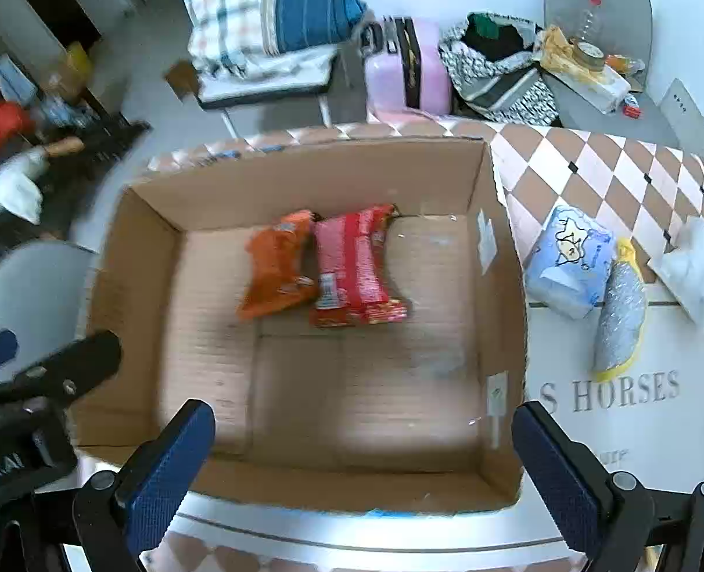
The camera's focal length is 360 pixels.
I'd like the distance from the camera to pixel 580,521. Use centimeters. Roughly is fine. 6 cm
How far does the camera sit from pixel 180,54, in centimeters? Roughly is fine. 177 cm
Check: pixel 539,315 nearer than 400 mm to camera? yes
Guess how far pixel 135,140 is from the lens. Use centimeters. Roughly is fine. 150 cm
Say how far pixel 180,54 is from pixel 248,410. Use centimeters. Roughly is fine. 241 cm
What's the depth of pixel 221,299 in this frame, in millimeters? 331 mm
